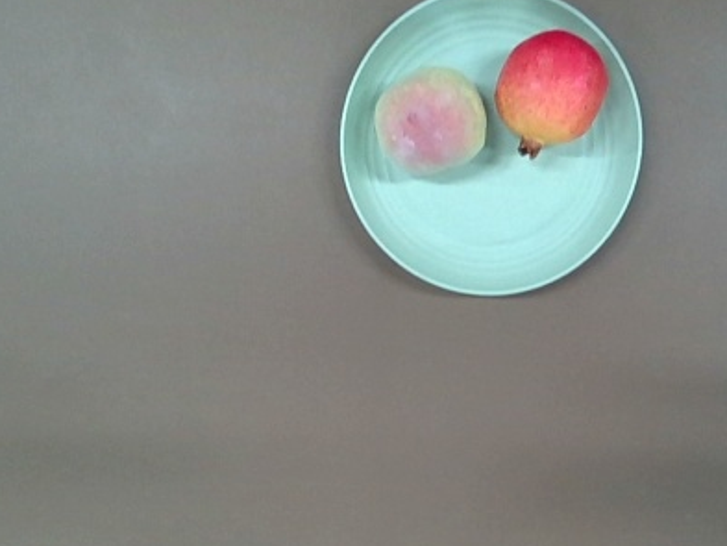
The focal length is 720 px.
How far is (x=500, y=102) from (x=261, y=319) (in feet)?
0.84

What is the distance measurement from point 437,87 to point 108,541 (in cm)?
47.8

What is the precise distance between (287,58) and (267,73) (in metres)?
0.02

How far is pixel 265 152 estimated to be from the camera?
1.926 ft

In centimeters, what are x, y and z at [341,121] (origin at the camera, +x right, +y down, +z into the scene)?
(-1.5, -11.2, 55.1)

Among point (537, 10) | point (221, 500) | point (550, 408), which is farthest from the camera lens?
point (221, 500)

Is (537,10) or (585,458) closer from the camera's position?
(537,10)

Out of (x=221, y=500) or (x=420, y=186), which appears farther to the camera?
(x=221, y=500)

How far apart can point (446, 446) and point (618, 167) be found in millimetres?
265

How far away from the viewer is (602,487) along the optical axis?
578mm

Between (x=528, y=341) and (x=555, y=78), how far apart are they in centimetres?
21.1

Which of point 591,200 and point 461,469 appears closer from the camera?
point 591,200

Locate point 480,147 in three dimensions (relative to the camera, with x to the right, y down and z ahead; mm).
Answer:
(84, -90, 519)

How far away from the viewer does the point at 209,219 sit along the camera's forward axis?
0.60 metres

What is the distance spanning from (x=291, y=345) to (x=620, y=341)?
0.889 ft

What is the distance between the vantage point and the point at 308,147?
0.58 m

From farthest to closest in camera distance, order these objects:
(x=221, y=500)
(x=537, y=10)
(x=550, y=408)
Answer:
(x=221, y=500)
(x=550, y=408)
(x=537, y=10)

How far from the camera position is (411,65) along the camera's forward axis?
562 millimetres

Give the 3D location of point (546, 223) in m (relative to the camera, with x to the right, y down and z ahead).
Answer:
(0.145, -0.039, 0.560)

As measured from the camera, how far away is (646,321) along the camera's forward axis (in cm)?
56.1

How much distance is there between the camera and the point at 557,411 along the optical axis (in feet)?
1.89

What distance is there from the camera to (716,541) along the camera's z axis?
569mm

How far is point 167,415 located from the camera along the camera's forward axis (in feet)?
2.04
